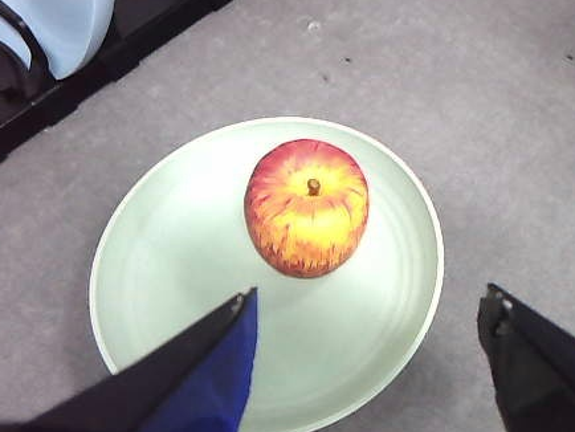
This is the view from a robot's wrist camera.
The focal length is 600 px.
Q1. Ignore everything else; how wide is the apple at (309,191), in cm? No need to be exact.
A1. Best guess: 7 centimeters.

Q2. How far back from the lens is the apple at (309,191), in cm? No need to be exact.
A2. Close to 32 centimeters.

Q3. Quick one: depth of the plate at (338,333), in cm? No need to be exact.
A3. About 34 centimeters from the camera.

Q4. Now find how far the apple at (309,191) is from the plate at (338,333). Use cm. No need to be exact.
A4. The distance is about 8 centimeters.

